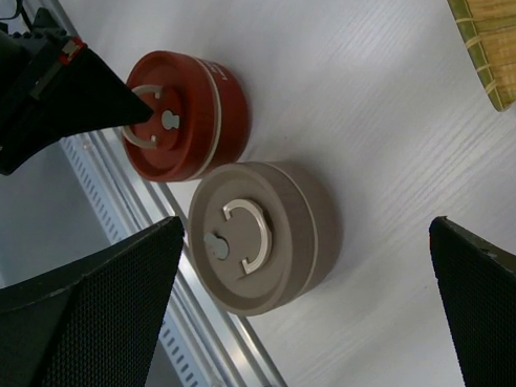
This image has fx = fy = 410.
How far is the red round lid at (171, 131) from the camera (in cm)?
34.3
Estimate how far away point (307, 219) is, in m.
0.293
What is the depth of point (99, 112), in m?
0.307
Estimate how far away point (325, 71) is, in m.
0.332
